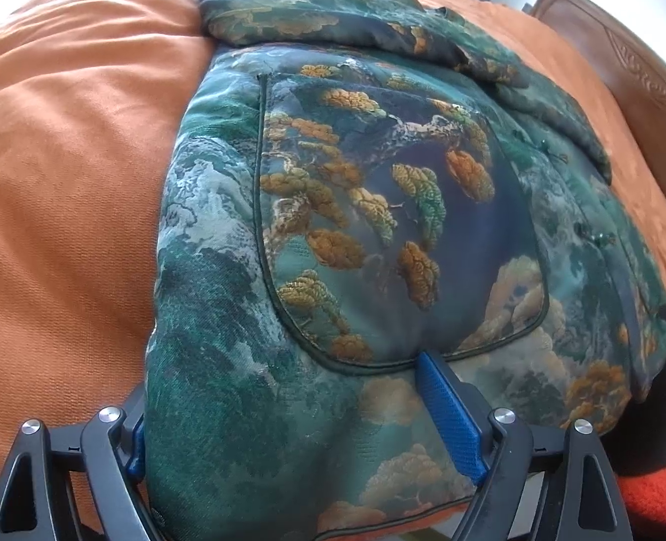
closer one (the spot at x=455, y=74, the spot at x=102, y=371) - The spot at x=102, y=371.
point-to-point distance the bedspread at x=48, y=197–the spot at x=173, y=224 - 6.1 cm.
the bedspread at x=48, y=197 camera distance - 7.8 cm.
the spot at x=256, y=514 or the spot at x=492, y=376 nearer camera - The spot at x=256, y=514.
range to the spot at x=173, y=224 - 8.7 cm.
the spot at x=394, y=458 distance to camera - 8.5 cm.
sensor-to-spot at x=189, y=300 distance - 7.7 cm.
